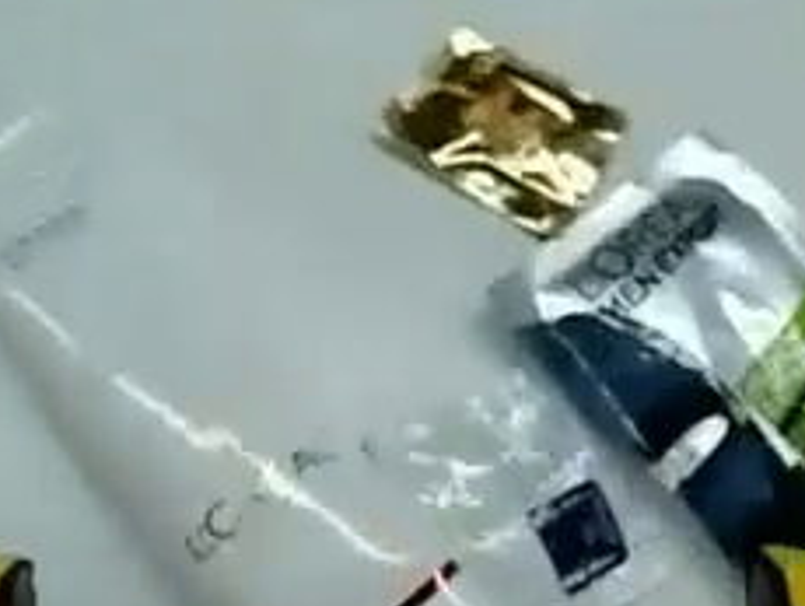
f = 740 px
To reach the white tube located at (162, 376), which way would the gold packet need to slide across the image, right or left?
Answer: Left
To place the gold packet at the white tube, would a person move it down or up in the picture?
Answer: Down
Is the gold packet too wide for the robot's fingers, which open to 140 millimetres? True or false?
Answer: False
